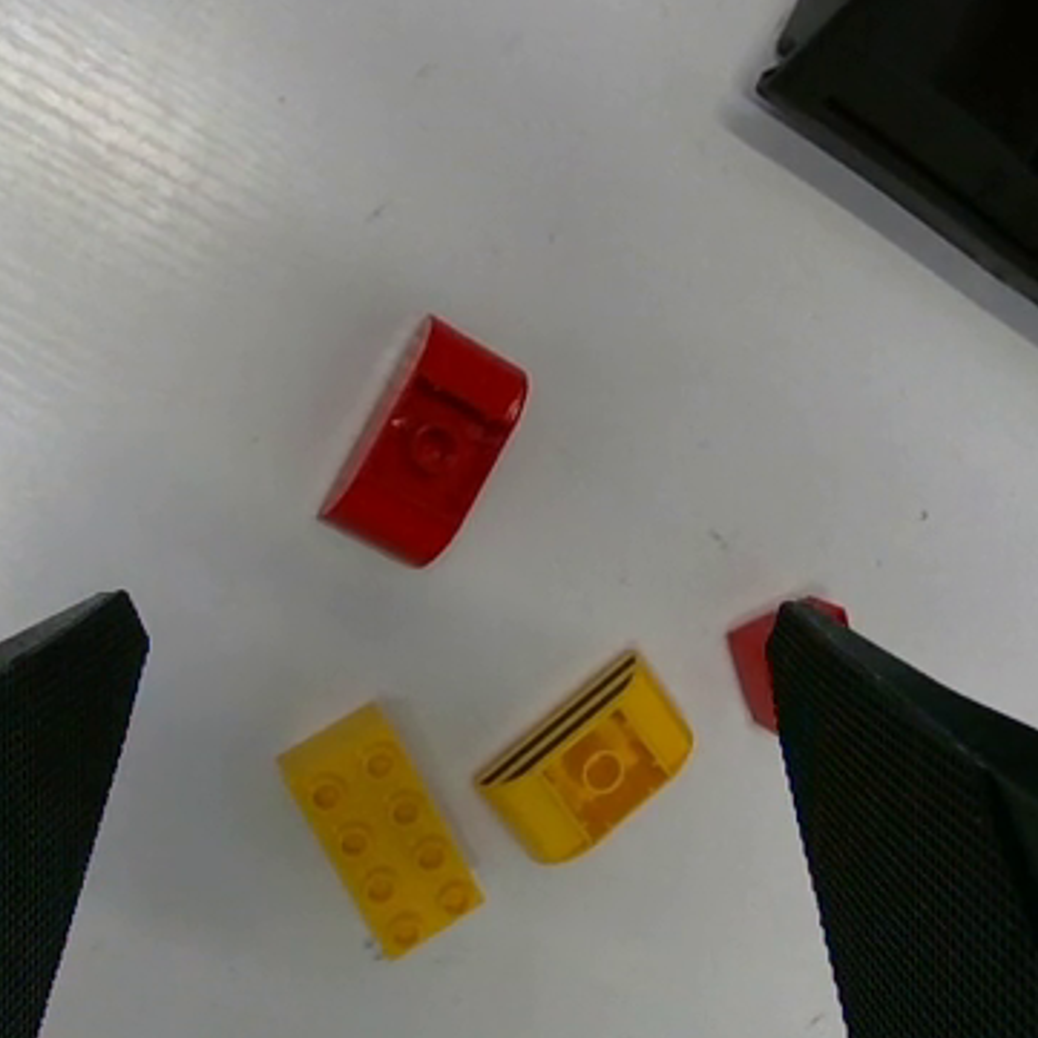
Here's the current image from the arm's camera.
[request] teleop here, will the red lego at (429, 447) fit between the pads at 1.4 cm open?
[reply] No
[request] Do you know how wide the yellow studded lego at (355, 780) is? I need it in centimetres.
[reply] 3.1 cm
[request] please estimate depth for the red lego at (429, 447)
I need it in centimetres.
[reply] 29.7 cm
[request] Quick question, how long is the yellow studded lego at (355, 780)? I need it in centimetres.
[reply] 6.5 cm
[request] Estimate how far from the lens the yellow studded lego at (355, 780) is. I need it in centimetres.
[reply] 30.2 cm
